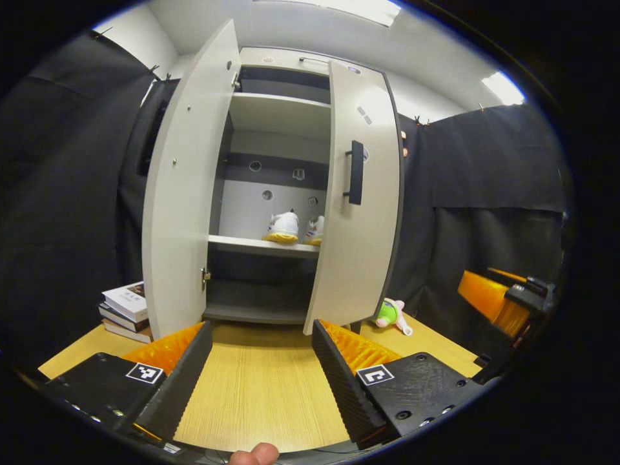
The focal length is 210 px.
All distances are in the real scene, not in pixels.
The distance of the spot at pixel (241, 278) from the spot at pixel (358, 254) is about 45 cm.
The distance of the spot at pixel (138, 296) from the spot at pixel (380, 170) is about 74 cm.
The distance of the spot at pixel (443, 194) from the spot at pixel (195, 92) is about 125 cm.
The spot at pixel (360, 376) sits 7 cm from the camera.
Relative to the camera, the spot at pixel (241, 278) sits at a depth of 68 cm.
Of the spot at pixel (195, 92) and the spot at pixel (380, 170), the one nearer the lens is the spot at pixel (195, 92).
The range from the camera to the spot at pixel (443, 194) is 101 cm.
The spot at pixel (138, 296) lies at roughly 41 cm from the camera.
